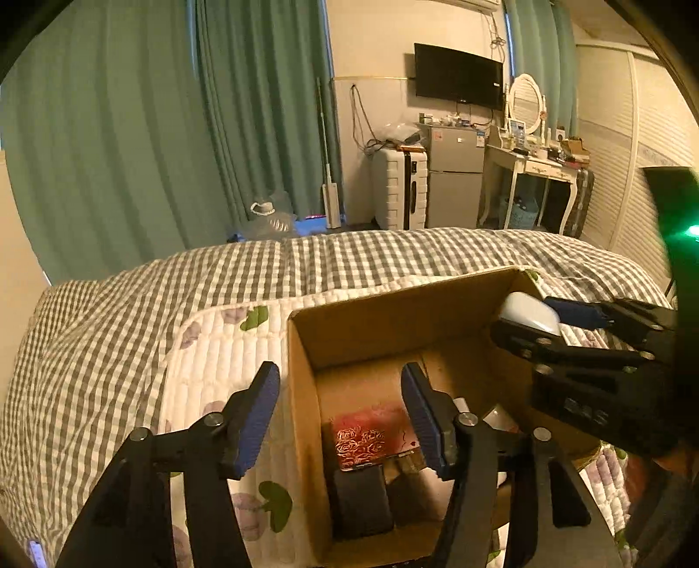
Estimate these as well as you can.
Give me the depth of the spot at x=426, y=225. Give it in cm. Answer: 173.7cm
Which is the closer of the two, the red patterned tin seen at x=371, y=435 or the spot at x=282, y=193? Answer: the red patterned tin seen at x=371, y=435
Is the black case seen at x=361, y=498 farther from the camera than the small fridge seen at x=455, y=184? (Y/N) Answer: N
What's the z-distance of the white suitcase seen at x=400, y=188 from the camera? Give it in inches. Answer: 60.6in
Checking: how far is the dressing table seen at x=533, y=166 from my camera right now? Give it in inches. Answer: 52.6in
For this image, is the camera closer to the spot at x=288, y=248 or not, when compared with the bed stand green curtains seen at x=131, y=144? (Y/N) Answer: Y
